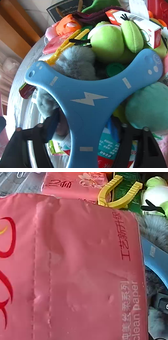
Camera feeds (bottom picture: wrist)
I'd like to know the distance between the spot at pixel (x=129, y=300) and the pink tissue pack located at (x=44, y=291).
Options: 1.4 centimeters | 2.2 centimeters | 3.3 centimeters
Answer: 3.3 centimeters
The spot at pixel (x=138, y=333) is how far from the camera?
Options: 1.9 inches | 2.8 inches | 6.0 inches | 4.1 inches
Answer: 2.8 inches
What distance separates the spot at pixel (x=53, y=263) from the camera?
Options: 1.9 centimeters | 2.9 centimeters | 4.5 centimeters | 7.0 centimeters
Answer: 7.0 centimeters
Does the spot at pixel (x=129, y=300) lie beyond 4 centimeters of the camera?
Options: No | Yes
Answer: Yes
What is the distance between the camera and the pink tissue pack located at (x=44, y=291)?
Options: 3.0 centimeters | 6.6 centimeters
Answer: 6.6 centimeters
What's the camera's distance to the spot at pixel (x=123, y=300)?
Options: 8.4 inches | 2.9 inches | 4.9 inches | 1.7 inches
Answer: 2.9 inches
